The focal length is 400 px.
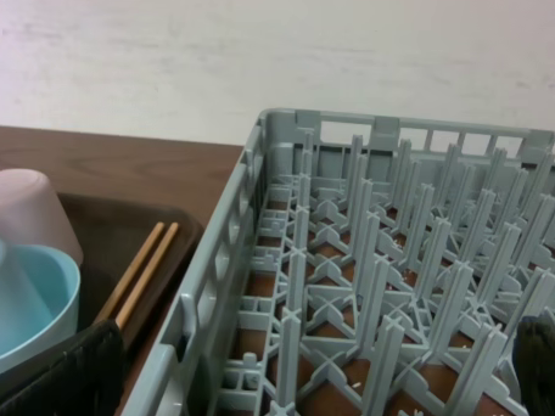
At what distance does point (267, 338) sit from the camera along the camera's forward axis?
0.286 metres

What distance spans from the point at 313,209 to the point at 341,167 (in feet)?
0.236

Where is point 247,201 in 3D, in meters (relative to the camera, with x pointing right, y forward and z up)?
(-0.024, 0.339, 0.006)

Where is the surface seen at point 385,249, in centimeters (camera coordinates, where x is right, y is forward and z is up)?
(10.7, 38.2, -4.1)

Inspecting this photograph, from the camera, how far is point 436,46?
1.652 feet

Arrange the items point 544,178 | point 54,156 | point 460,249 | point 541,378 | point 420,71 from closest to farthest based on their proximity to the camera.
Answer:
1. point 541,378
2. point 460,249
3. point 544,178
4. point 420,71
5. point 54,156

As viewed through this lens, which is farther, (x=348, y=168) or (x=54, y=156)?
(x=54, y=156)

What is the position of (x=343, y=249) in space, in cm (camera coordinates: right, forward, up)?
(6.4, 37.5, -4.0)

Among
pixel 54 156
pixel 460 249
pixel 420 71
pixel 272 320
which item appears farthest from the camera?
pixel 54 156

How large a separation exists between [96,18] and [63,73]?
100mm

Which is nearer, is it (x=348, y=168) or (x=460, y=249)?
(x=460, y=249)

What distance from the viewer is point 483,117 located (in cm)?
53.9

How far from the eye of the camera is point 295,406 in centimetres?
24.9

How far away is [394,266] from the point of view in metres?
0.359

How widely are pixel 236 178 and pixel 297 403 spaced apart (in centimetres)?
16.5

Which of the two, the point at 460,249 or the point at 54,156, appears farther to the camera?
the point at 54,156

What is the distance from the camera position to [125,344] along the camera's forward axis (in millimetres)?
296

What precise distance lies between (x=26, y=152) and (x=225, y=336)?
1.548 feet

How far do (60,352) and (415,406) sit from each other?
23.8cm

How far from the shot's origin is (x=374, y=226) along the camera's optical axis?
0.291 metres

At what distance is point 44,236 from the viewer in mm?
334

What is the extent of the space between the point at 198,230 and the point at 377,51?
33.2 cm

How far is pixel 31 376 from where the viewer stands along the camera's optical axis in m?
0.073
